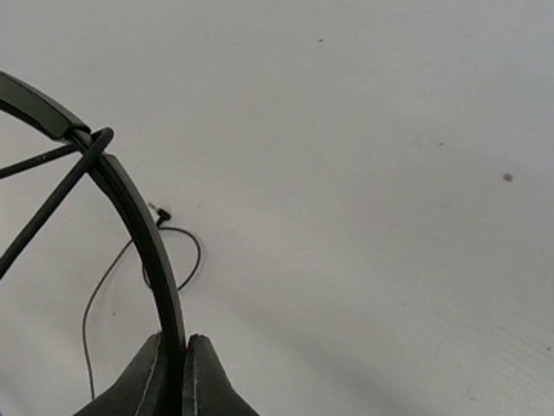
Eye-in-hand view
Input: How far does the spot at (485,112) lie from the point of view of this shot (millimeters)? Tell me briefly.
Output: In this image, the depth of the spot at (485,112) is roughly 477 millimeters.
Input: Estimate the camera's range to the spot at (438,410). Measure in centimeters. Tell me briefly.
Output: The estimated depth of the spot at (438,410) from the camera is 40.9 centimeters.
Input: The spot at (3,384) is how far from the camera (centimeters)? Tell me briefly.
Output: Seen from the camera, the spot at (3,384) lies at a depth of 57.0 centimeters.
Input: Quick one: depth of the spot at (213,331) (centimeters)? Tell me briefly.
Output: The spot at (213,331) appears at a camera distance of 49.8 centimeters.
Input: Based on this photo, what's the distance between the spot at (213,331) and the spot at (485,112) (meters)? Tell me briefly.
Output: The spot at (213,331) and the spot at (485,112) sit about 0.272 meters from each other.
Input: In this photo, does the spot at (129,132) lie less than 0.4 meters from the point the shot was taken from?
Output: no
